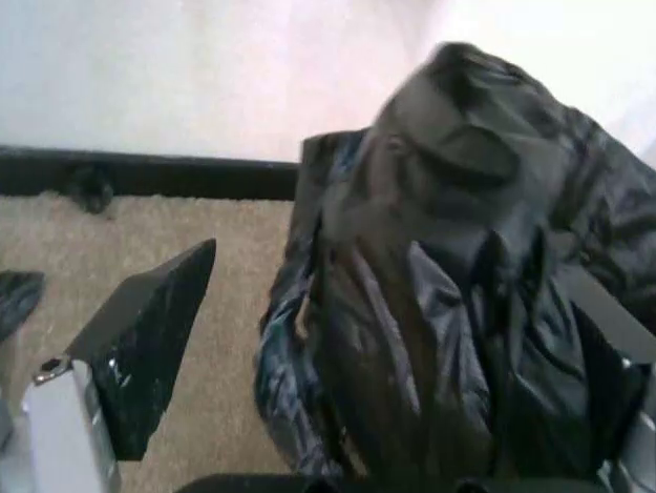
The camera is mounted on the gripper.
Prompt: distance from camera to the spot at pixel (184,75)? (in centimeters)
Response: 38.4 centimeters

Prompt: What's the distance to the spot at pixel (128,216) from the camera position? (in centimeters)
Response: 43.4 centimeters

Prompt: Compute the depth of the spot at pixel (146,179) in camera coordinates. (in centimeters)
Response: 44.2 centimeters

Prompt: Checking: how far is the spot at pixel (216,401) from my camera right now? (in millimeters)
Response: 349 millimeters

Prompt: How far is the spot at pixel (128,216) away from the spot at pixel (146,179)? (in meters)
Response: 0.042 meters

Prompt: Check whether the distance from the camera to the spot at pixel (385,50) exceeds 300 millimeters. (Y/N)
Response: Y

